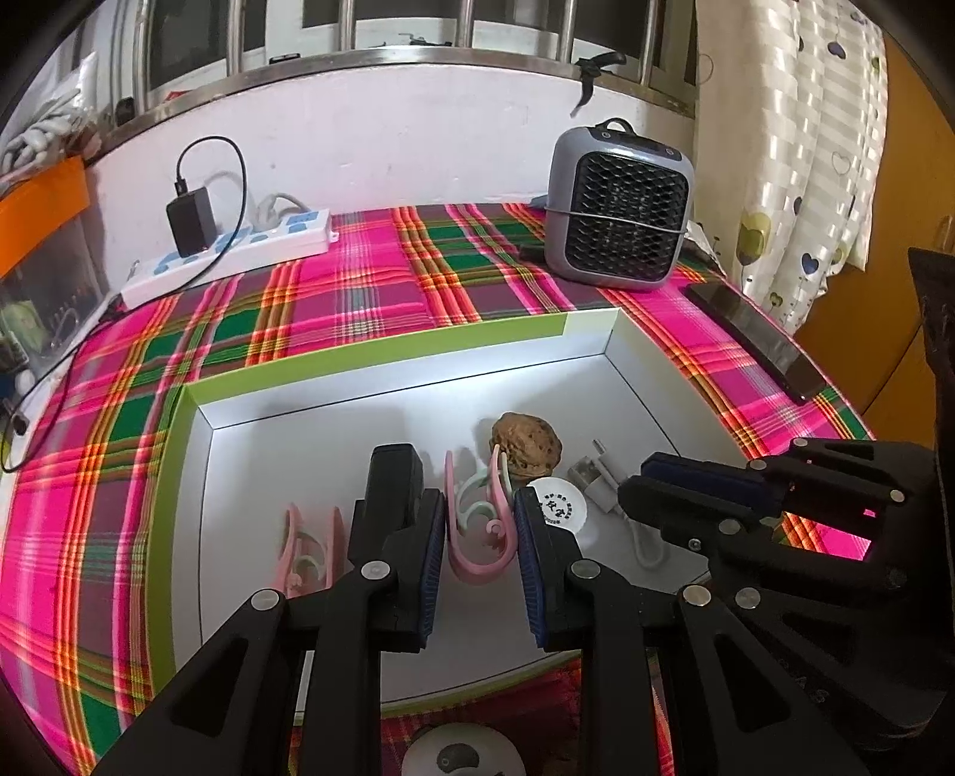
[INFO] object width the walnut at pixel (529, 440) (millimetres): 30
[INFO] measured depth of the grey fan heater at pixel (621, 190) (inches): 9
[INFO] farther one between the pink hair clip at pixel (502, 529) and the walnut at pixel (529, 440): walnut
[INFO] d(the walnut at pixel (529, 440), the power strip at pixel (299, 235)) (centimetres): 30
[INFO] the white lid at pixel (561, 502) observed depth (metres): 0.13
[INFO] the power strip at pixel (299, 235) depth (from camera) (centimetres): 29
